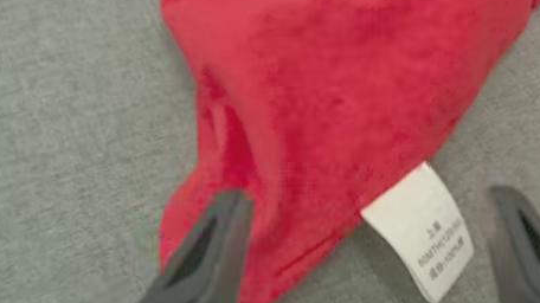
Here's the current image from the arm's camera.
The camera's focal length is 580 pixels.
The true width of the white care label is 0.03 m.
